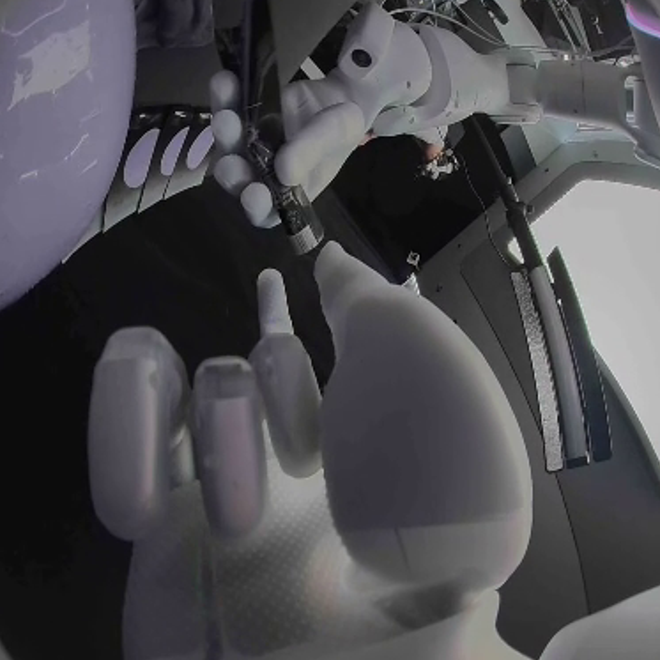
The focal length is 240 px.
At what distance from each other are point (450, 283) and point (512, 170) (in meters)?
1.449

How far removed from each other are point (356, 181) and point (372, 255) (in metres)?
0.743

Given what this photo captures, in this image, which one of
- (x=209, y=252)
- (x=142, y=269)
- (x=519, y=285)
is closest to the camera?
(x=519, y=285)

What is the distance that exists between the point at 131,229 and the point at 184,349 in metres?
0.400

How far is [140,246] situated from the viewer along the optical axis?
2.066 feet

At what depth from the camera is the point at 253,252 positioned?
1.107m

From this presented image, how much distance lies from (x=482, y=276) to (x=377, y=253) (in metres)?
1.337

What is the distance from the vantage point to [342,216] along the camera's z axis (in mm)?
2510

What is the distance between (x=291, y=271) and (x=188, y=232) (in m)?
0.582

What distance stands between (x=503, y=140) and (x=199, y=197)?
3023 millimetres

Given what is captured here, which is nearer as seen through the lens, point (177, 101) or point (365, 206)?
point (177, 101)

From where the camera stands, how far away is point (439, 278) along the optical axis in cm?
247.6

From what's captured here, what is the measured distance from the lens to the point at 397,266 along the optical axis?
118.26 inches

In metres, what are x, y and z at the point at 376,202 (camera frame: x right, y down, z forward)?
(0.551, -1.229, 2.685)

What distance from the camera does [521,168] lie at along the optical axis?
2035 millimetres

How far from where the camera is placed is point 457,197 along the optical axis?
2.391 m

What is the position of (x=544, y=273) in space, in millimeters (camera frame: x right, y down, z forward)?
(494, -107, 413)

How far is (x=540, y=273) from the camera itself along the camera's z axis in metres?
0.418

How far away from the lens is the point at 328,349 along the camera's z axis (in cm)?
124.1

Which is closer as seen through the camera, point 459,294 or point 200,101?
point 200,101

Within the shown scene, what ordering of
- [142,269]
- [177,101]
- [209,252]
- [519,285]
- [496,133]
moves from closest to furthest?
[177,101], [519,285], [142,269], [209,252], [496,133]

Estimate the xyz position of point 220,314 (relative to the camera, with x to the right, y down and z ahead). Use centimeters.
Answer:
(-39.8, -4.7, 81.1)
